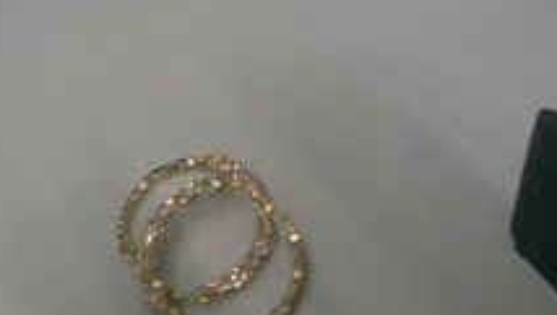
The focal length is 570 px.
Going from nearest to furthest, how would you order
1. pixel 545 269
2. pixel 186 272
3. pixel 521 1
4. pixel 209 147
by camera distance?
1. pixel 545 269
2. pixel 186 272
3. pixel 209 147
4. pixel 521 1

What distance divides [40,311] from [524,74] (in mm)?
158

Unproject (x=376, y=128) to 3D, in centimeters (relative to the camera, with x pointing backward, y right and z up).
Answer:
(-17.7, 2.8, 0.9)

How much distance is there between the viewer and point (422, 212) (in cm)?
16.2

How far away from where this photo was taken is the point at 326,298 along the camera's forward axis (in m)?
0.15

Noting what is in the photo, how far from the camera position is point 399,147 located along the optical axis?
6.81 inches

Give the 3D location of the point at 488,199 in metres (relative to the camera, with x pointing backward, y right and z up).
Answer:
(-0.164, 0.054, -0.010)

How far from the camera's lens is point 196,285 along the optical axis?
15.3 centimetres

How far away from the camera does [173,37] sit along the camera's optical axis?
0.20 m

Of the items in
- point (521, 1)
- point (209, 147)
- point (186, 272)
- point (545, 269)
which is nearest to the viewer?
point (545, 269)

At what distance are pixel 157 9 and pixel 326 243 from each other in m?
0.11

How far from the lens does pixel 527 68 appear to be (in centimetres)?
18.6

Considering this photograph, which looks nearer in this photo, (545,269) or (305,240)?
(545,269)

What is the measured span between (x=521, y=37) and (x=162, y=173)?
12.2 centimetres

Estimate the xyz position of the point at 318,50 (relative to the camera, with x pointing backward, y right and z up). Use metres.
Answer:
(-0.194, 0.013, 0.036)

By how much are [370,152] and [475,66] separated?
46 mm

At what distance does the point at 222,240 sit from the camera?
159 millimetres

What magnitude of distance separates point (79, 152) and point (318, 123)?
0.251 ft

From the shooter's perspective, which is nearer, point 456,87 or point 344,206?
point 344,206

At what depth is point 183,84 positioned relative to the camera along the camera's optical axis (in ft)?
0.62

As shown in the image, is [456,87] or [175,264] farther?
[456,87]

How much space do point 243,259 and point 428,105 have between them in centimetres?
7.4

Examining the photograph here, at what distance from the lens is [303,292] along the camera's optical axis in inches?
5.96
